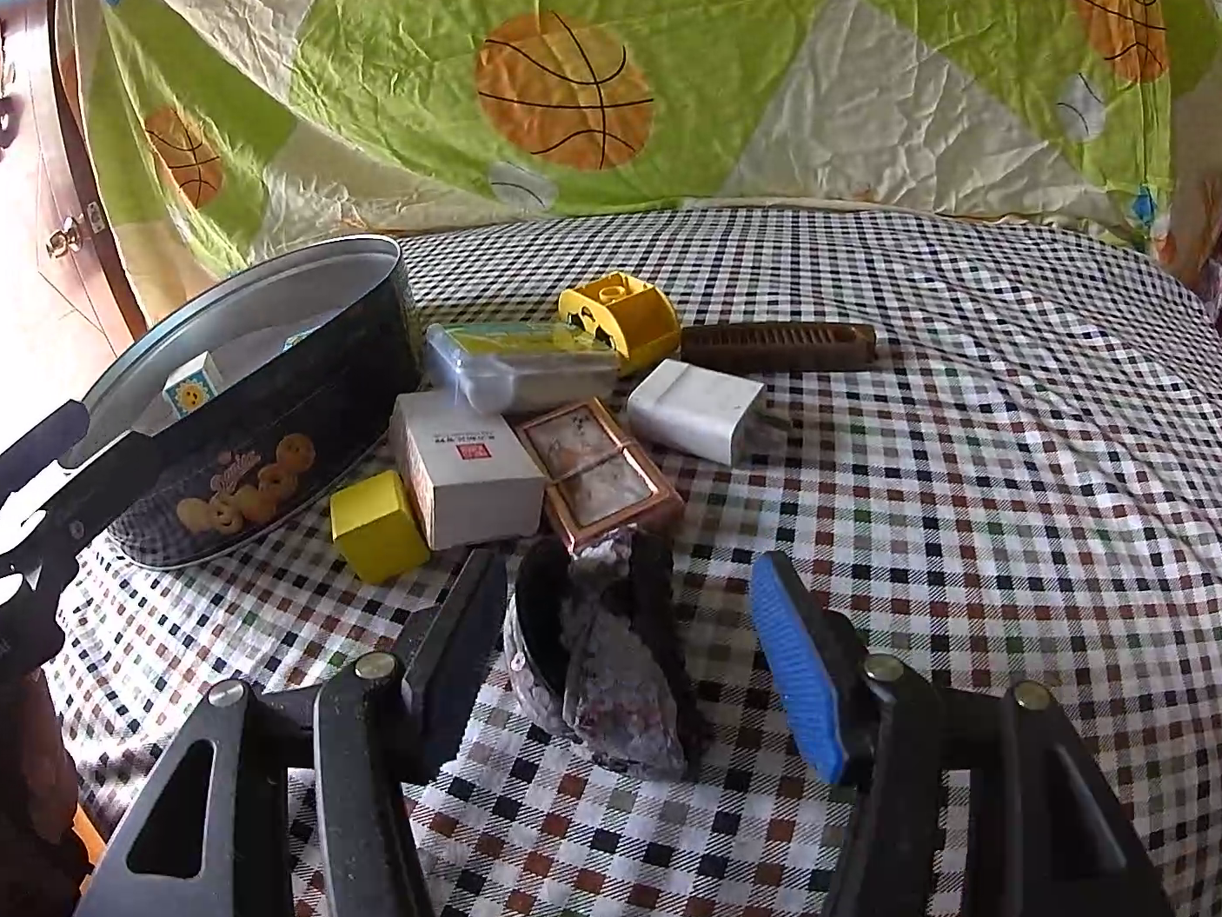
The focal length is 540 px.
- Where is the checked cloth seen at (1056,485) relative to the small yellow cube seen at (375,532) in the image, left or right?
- right
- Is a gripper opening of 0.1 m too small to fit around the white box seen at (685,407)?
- nope
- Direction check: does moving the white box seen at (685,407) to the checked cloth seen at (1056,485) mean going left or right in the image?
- right
